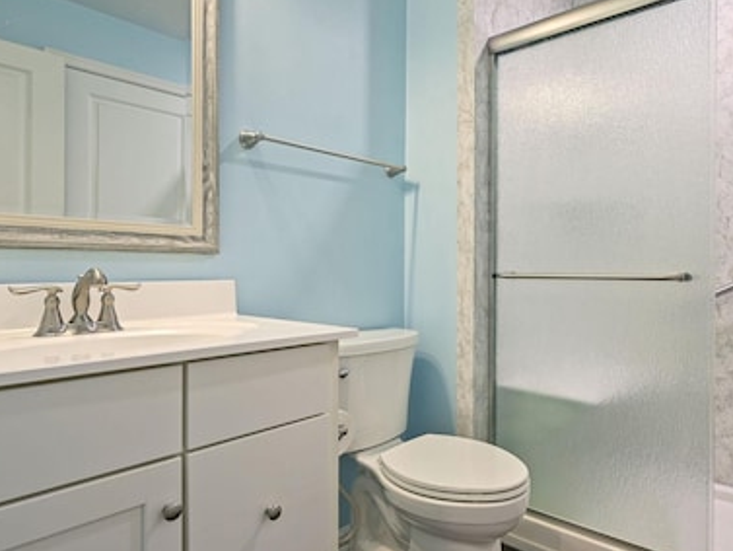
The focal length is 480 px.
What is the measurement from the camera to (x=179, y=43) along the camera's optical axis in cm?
140

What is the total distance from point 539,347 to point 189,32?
1.43m

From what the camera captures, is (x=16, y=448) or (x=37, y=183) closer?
(x=16, y=448)

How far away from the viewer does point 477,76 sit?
5.65 ft

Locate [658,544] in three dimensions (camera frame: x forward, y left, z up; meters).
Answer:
(1.30, -0.86, -0.79)

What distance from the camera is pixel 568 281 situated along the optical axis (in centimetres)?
154

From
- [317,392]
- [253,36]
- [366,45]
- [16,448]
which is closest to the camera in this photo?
[16,448]

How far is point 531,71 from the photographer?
1643 millimetres

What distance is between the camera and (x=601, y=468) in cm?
145

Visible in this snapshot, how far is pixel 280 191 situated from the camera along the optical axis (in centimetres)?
160

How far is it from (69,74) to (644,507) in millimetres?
1899

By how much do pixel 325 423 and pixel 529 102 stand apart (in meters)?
1.28

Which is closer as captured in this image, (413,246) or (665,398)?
(665,398)

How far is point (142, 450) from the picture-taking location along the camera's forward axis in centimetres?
86

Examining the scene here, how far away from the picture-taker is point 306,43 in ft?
5.41

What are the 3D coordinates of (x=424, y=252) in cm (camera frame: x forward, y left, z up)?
(188, -25, 9)

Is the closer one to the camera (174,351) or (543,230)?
(174,351)

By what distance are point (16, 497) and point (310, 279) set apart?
100 centimetres

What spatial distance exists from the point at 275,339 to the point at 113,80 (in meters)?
0.81

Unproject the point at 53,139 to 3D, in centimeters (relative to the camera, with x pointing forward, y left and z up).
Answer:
(124, 68, 31)

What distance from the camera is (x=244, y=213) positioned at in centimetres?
153

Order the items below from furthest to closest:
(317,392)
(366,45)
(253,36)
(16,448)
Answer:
1. (366,45)
2. (253,36)
3. (317,392)
4. (16,448)

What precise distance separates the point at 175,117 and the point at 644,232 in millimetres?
1354
